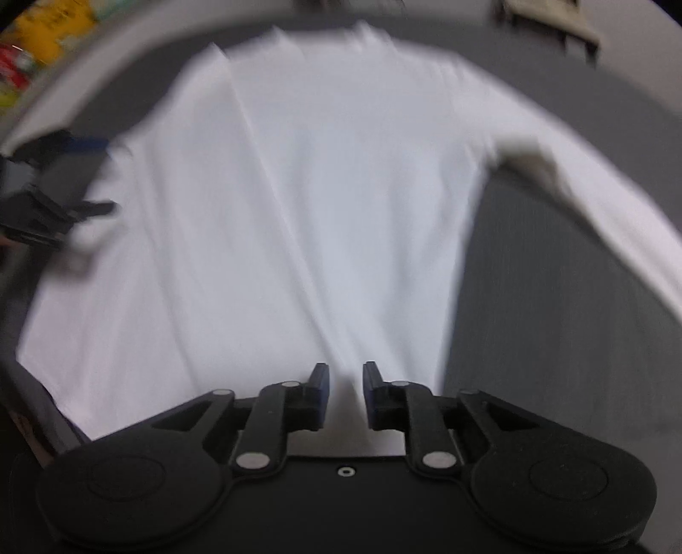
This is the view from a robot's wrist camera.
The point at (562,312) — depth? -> 20.7 cm
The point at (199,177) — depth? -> 26.4 cm
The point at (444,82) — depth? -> 29.1 cm
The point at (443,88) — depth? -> 28.5 cm
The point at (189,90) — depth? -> 33.6 cm
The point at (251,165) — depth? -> 26.1 cm
